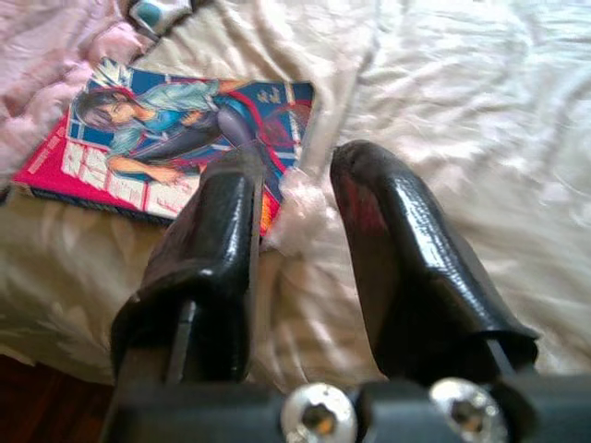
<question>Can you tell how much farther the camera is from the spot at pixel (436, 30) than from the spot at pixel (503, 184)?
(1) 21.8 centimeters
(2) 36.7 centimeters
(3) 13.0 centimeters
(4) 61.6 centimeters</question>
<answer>3</answer>
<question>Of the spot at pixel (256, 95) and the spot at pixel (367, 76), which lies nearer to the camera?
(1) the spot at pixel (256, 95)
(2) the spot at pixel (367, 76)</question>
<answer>1</answer>
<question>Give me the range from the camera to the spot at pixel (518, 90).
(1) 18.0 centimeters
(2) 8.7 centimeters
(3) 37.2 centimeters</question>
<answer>3</answer>
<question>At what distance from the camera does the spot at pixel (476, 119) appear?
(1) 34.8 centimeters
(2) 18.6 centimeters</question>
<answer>1</answer>
